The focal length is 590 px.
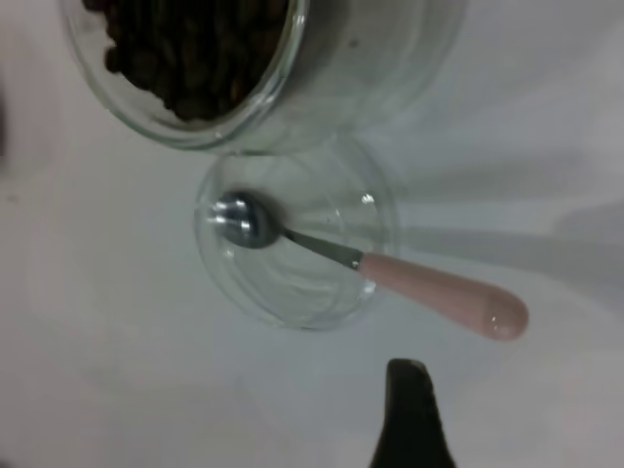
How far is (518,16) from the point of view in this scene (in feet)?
0.600

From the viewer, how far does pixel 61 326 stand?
382 millimetres

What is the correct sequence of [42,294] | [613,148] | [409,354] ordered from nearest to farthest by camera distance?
[613,148] → [409,354] → [42,294]

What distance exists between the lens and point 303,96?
0.231 meters

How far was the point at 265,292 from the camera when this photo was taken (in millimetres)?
273

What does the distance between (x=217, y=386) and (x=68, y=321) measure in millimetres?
123

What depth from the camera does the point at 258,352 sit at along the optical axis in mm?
288

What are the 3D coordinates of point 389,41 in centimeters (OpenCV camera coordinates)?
(2.9, -6.8, 20.6)

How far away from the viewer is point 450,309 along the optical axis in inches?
6.68

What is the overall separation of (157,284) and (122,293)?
0.032 meters

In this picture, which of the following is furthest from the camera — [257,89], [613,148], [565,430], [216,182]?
[216,182]

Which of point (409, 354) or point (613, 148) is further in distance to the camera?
point (409, 354)

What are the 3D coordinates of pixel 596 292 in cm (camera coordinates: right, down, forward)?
(9.3, 1.7, 19.3)

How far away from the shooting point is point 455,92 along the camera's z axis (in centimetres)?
19.9

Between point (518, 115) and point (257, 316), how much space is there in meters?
0.149

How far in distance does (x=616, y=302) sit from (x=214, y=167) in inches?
6.64

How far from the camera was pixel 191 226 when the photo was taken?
11.32 inches

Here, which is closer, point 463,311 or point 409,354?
point 463,311

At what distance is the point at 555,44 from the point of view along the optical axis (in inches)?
7.06

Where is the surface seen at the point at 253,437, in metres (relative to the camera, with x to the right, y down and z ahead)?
(-0.028, 0.103, 0.309)

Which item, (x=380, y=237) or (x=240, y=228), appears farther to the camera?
(x=240, y=228)

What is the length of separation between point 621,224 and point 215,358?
0.658ft

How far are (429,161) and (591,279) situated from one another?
66 millimetres
